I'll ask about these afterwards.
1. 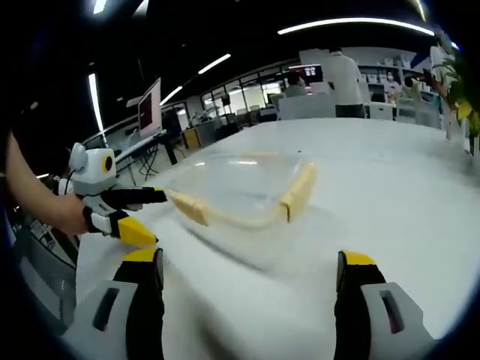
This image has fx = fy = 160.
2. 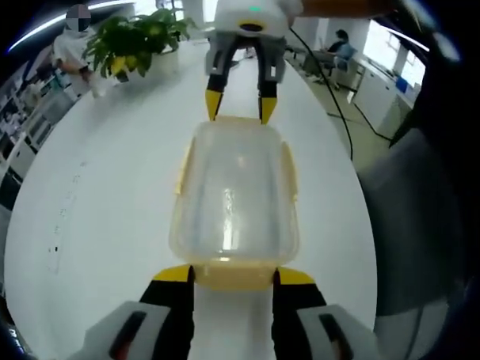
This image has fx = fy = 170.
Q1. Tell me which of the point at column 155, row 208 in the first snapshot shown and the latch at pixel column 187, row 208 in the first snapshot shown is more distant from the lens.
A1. point at column 155, row 208 in the first snapshot shown

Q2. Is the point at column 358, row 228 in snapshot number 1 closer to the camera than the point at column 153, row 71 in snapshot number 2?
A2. Yes

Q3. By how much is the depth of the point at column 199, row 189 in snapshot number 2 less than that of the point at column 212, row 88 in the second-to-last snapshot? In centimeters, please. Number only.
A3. 502.1

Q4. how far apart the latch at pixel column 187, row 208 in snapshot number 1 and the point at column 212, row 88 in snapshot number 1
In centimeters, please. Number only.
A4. 637.9

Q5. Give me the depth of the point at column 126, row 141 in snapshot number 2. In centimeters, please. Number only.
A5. 30.1

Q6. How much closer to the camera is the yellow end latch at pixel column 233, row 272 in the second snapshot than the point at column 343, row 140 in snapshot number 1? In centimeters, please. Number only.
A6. 28.6

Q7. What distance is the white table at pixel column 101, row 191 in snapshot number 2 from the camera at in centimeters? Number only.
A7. 23.2

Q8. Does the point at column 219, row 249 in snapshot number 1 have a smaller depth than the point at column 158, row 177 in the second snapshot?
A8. Yes

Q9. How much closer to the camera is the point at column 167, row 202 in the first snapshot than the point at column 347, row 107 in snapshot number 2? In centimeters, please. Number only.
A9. 191.8

